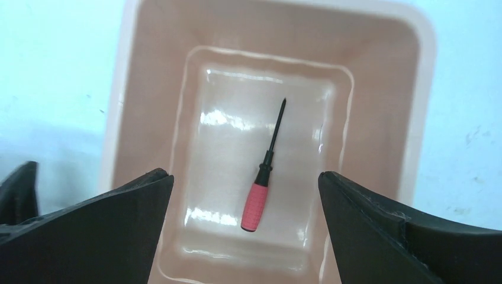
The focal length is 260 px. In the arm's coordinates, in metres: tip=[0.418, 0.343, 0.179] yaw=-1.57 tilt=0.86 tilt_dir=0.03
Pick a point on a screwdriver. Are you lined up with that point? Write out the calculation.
Screwdriver: at (264, 171)
Spot straight below the gripper: (250, 154)
Gap right in the picture ≈ 0.017 m
Gap up in the picture ≈ -0.020 m
Picture right, in the arm's axes = (cos(yaw), sin(yaw)) = (cos(-1.57), sin(-1.57)) = (0.001, -1.000)
Picture up, in the arm's axes = (-sin(yaw), cos(yaw)) = (1.000, 0.001)
Move = gap right * picture right + gap up * picture up = 0.017 * (0.001, -1.000) + (-0.020) * (1.000, 0.001) = (-0.020, -0.017) m
New position = tip + move = (0.418, 0.343) + (-0.020, -0.017) = (0.398, 0.326) m
Distance to move = sqrt((-0.020)^2 + (-0.017)^2) = 0.026 m
Lined up (within 0.02 m)? 0.026 >= 0.02, so no
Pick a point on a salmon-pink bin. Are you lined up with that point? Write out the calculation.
Salmon-pink bin: at (414, 106)
Spot straight below the gripper: (250, 154)
Gap right in the picture ≈ 0.116 m
Gap up in the picture ≈ 0.042 m
Picture right, in the arm's axes = (cos(yaw), sin(yaw)) = (cos(-1.57), sin(-1.57)) = (0.001, -1.000)
Picture up, in the arm's axes = (-sin(yaw), cos(yaw)) = (1.000, 0.001)
Move = gap right * picture right + gap up * picture up = 0.116 * (0.001, -1.000) + 0.042 * (1.000, 0.001) = (0.042, -0.116) m
New position = tip + move = (0.418, 0.343) + (0.042, -0.116) = (0.460, 0.227) m
Distance to move = sqrt(0.042^2 + (-0.116)^2) = 0.123 m
Lined up (within 0.02 m)? 0.123 >= 0.02, so no
